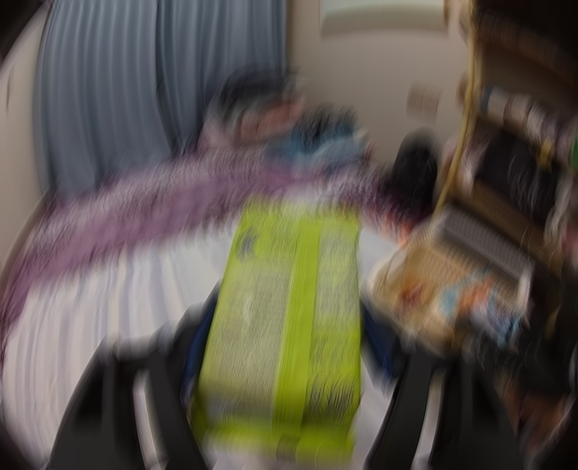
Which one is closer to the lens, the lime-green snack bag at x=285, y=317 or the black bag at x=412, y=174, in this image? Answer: The lime-green snack bag
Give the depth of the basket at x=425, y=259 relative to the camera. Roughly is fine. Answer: 0.36 meters
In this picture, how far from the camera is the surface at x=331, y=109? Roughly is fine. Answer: 1.30 meters
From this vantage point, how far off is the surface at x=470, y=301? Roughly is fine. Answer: 0.18 meters
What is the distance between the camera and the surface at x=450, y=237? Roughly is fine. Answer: 0.55 meters
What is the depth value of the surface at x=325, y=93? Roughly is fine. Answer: 1.27 meters
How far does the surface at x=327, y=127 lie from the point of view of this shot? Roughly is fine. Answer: 1.17 meters
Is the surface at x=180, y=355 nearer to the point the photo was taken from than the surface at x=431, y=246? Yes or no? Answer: Yes
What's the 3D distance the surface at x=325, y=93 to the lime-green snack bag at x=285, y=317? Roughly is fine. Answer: 1.58 meters
